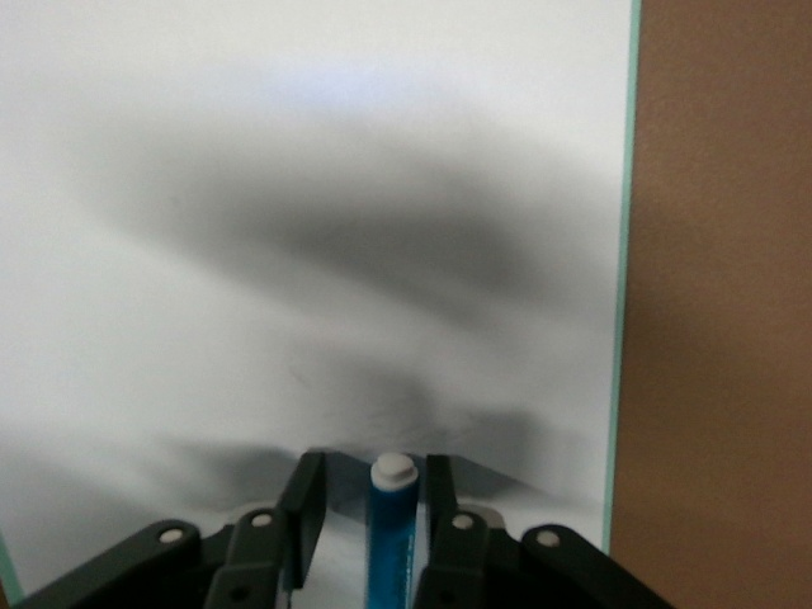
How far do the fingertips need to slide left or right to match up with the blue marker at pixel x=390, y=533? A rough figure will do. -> 5 millimeters to the right
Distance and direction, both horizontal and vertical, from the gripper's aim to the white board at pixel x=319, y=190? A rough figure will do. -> 15 millimeters to the left, 95 millimeters up
